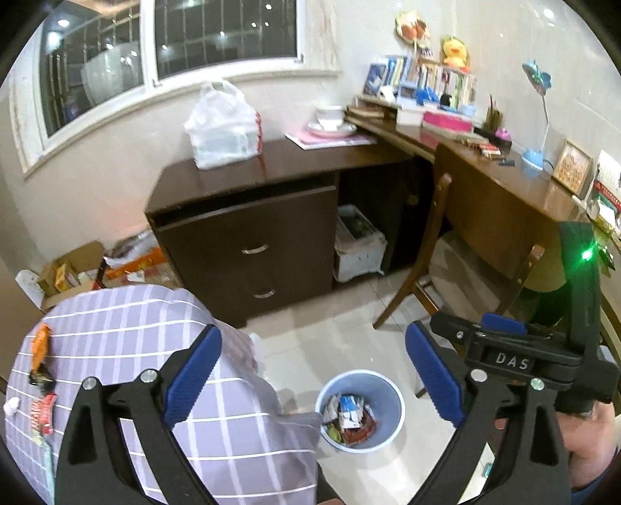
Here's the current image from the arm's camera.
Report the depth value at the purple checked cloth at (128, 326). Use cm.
around 22.4 centimetres
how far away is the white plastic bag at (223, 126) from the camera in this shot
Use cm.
around 63.7 centimetres
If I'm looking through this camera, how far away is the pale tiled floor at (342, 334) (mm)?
around 978 millimetres
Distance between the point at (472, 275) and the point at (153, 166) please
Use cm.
around 127.7 centimetres
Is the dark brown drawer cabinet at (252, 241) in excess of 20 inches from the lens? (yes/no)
yes
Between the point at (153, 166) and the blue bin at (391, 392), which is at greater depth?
the point at (153, 166)
